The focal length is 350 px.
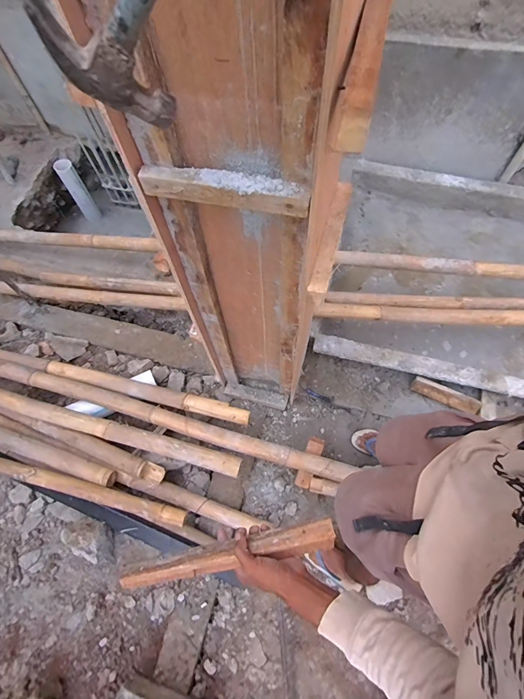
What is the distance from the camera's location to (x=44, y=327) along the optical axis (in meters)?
1.88

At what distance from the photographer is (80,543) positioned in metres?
1.26

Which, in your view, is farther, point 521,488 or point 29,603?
point 29,603

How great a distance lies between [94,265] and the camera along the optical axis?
207.1 cm

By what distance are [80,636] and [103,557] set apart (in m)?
0.27

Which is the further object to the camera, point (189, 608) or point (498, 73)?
point (498, 73)

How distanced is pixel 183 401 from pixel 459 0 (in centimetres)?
199.1

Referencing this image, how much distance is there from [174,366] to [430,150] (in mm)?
1823

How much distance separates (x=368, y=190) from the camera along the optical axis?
2084mm

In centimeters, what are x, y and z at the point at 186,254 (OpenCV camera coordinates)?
(-17.8, -22.3, 81.7)

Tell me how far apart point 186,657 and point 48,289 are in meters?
1.69

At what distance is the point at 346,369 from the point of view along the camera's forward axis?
163.0cm

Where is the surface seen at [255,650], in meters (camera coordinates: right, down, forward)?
(-0.023, 1.075, 1.238)

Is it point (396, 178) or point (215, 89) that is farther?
point (396, 178)

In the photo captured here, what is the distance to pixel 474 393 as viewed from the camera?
5.169ft

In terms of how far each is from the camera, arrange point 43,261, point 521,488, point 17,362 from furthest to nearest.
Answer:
point 43,261
point 17,362
point 521,488

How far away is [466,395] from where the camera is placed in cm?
151.9

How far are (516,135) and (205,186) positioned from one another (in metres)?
2.01

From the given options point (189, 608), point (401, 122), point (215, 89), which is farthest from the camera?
point (401, 122)

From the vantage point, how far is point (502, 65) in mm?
1556

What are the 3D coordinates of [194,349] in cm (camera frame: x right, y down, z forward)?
(-34.0, -0.1, 174.2)

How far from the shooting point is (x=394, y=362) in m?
1.52

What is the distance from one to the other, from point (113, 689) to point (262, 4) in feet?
6.07
